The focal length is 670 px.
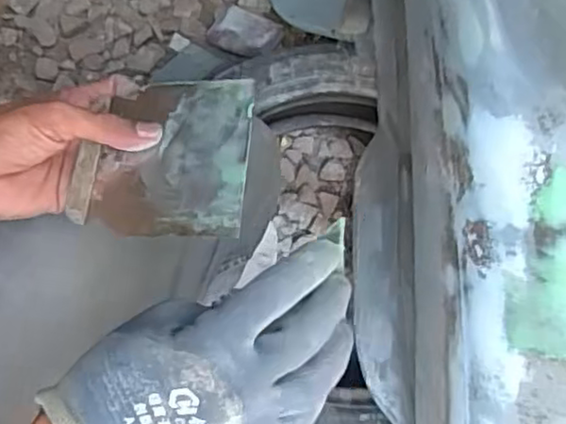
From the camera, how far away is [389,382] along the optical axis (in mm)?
573

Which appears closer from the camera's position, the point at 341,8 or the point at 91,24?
the point at 341,8

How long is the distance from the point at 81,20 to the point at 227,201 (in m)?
0.578

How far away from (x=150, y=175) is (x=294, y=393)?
0.172 m

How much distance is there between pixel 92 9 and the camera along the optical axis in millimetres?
889

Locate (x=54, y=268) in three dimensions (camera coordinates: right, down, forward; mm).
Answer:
(-165, 41, 474)

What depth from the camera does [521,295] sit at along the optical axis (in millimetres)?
329

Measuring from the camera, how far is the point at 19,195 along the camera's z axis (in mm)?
431

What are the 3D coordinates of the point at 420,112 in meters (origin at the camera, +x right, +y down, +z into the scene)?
(0.080, -0.058, 0.393)

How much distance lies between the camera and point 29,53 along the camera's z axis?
870mm

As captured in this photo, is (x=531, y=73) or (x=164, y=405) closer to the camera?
(x=531, y=73)

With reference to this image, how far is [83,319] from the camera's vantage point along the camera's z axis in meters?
0.474

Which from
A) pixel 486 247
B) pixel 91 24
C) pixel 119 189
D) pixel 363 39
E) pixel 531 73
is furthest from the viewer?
pixel 91 24

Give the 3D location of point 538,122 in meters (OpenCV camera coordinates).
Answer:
(0.116, -0.041, 0.310)

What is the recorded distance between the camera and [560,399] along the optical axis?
33.6 cm

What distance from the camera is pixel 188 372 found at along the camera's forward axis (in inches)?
13.14

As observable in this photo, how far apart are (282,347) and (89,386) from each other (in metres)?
0.104

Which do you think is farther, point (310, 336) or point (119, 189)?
point (119, 189)

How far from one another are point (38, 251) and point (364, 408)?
0.333 metres

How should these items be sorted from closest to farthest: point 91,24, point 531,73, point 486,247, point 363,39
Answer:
1. point 531,73
2. point 486,247
3. point 363,39
4. point 91,24

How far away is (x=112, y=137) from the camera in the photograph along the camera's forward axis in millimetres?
436

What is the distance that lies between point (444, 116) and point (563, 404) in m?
0.156

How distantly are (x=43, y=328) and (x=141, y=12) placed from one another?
55.8 centimetres
